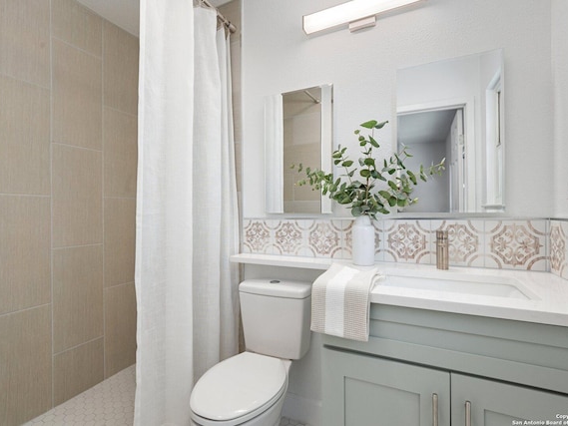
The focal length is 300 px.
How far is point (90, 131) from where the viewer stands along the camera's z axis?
1948 millimetres

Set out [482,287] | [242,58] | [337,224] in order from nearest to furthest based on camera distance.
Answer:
1. [482,287]
2. [337,224]
3. [242,58]

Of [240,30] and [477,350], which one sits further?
[240,30]

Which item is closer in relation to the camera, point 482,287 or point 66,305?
point 482,287

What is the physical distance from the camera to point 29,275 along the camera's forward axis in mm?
1605

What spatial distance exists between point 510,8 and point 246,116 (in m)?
1.35

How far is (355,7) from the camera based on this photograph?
4.99 ft

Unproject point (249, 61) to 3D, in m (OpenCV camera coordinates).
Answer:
(-0.22, -0.94, 1.87)

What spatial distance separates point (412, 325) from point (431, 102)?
102 centimetres

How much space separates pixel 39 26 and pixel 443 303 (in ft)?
7.84

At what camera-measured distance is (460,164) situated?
136 centimetres

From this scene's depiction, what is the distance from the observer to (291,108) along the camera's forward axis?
173 centimetres

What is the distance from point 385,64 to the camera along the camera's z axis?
150 centimetres

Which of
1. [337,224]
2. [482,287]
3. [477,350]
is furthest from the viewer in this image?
[337,224]

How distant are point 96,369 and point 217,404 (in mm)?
1397

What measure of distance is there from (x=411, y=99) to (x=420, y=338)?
1.07 m

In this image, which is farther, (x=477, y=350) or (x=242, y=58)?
(x=242, y=58)

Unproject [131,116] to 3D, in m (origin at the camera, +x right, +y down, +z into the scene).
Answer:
(-1.16, -0.73, 2.26)

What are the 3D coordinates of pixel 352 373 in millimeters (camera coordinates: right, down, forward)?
(230, 537, 1013)

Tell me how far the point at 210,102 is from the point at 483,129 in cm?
132

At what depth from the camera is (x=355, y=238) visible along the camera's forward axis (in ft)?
4.52

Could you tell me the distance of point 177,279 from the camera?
1.36m

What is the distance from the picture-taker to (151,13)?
1.23 meters
